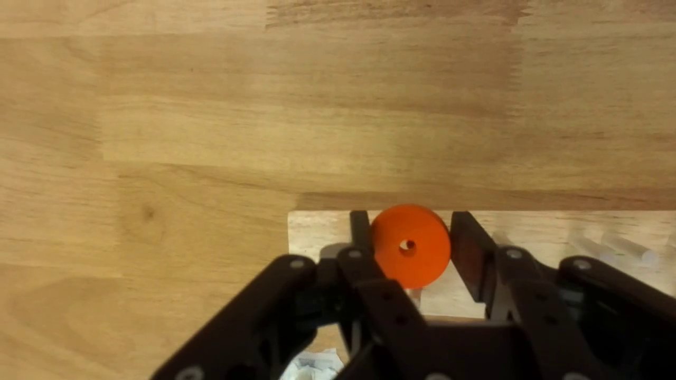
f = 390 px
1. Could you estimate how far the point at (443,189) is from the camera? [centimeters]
20.3 centimeters
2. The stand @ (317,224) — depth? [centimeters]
21.7 centimeters
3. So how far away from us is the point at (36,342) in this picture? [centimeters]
27.4 centimeters
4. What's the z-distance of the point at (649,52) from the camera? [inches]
7.0 inches
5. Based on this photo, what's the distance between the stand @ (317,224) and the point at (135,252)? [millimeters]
124 millimeters
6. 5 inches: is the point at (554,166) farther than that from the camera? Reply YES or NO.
YES
